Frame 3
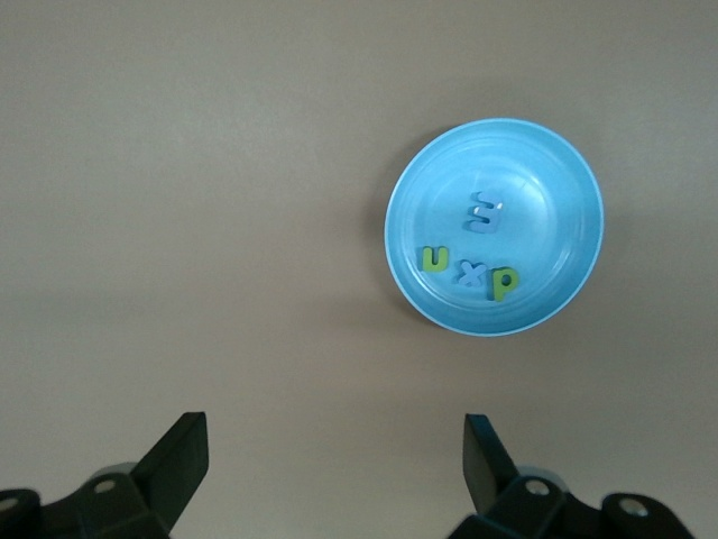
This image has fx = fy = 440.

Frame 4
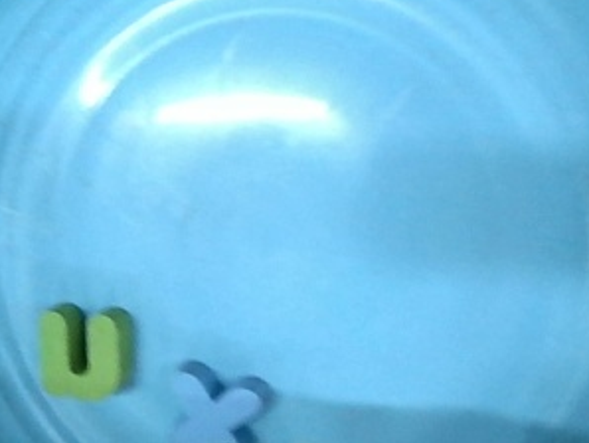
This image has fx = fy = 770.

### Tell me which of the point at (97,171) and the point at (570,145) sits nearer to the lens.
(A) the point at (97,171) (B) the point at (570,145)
B

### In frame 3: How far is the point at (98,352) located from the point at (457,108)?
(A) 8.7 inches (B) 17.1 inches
B

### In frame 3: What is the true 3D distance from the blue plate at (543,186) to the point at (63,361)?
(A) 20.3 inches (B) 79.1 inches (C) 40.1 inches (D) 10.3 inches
A

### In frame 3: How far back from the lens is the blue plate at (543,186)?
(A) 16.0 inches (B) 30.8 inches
A

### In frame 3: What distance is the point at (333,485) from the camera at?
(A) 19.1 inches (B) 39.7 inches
A

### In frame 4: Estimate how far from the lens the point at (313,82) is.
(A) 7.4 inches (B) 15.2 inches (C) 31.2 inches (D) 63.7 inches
A

